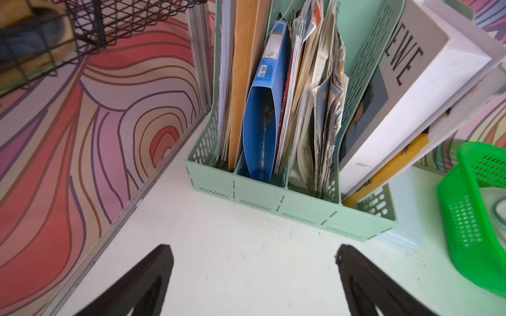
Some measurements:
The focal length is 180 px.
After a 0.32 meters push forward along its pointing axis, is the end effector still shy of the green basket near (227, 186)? No.
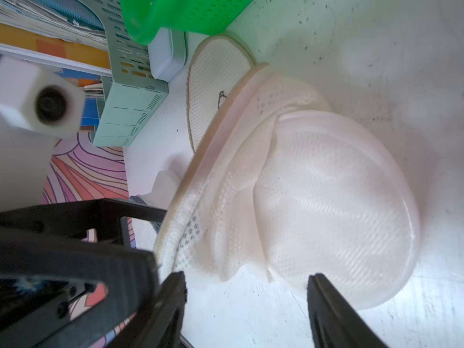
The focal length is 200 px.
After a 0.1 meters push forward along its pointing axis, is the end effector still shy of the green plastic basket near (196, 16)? Yes.
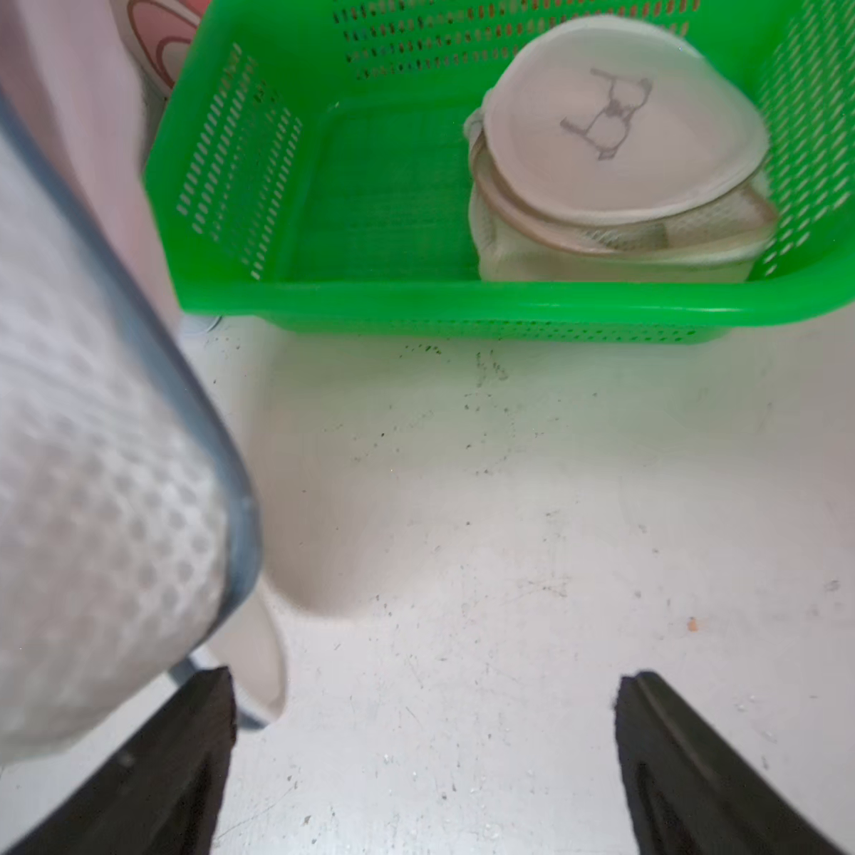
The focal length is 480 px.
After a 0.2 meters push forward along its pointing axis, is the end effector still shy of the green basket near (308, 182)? Yes.
